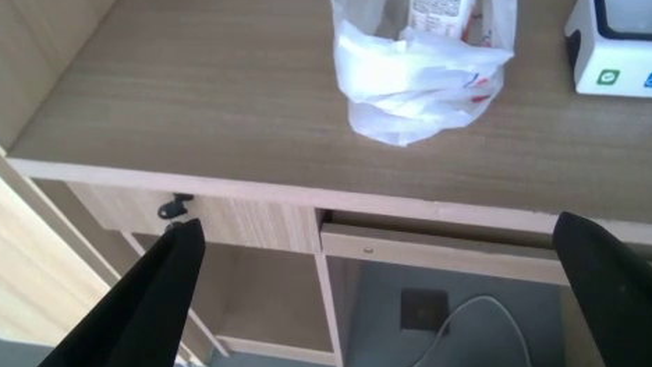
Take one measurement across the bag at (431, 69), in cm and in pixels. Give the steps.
Actual size: about 14.5 cm
Edges: (336, 69), (502, 69)
Size in the image = 502 - 336 = 166 px
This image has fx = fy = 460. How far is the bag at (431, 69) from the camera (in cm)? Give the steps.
Distance = focal length * actual size / size in the image = 460 * 14.5 / 166 = 40.2 cm
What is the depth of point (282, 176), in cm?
41.7
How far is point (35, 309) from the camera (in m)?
0.814
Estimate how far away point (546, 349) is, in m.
0.983
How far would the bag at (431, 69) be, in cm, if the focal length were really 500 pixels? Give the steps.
Distance = focal length * actual size / size in the image = 500 * 14.5 / 166 = 43.7 cm
